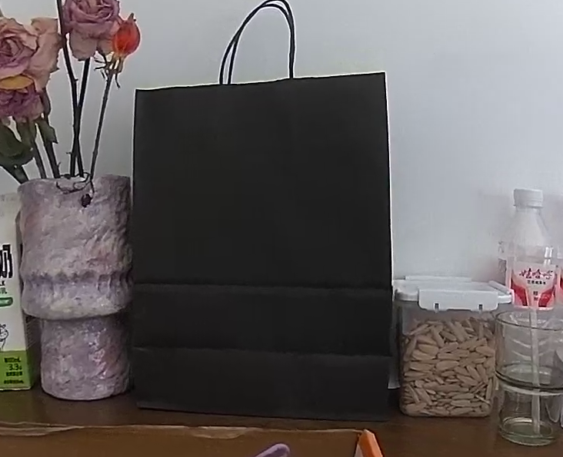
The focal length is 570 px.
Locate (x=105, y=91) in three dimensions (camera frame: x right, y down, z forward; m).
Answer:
(-0.188, -0.158, 0.606)

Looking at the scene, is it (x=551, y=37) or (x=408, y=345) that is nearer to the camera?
(x=408, y=345)

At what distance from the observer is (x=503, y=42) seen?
607mm

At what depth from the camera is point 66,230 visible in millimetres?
551

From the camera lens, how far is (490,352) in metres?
0.51

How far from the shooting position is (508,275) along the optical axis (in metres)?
0.56

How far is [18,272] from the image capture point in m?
0.60

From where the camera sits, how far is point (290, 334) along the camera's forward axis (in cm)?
53.3

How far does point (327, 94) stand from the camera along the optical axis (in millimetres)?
529

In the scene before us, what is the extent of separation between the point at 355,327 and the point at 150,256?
21.0 centimetres

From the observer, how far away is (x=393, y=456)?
1.428ft

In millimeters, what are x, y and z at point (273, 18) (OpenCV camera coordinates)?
(-3, -240, 620)

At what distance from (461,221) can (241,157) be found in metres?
0.26

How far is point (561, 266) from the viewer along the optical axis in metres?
0.56

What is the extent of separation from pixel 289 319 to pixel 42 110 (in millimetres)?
310

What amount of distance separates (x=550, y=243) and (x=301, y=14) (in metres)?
0.37

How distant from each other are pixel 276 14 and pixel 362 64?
0.11 m

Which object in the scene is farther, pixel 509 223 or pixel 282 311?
pixel 509 223

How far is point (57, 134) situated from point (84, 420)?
29.7 cm

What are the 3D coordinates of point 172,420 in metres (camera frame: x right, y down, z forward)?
(-0.104, 0.184, 0.521)

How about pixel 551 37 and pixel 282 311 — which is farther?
pixel 551 37
